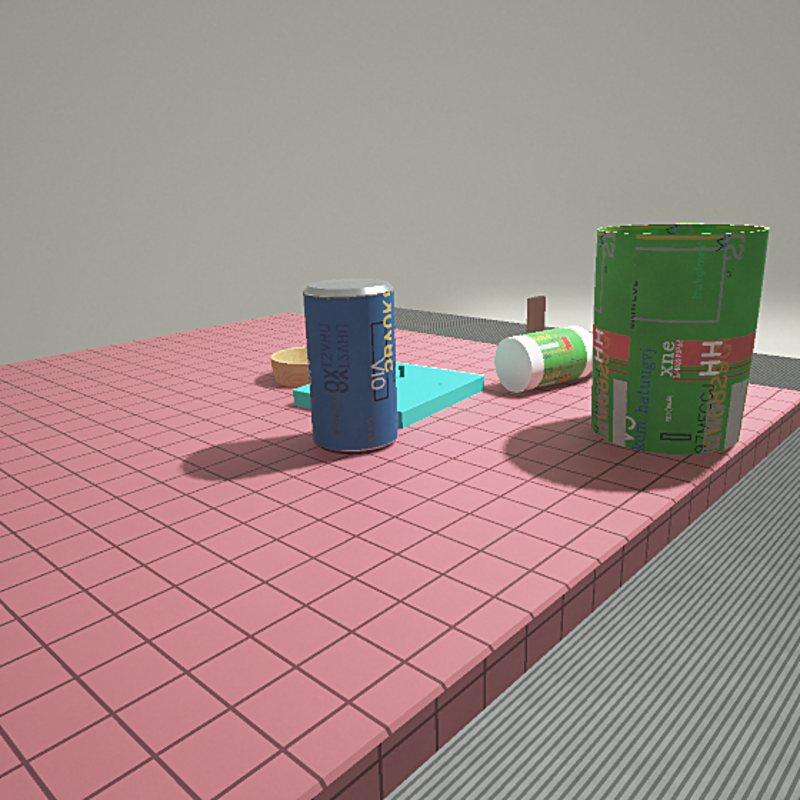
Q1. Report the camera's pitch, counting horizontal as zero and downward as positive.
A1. 17°.

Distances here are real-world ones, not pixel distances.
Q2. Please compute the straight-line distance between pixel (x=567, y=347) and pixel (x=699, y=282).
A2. 0.203 meters.

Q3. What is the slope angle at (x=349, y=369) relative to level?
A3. 90°.

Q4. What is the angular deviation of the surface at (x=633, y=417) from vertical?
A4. 2°.

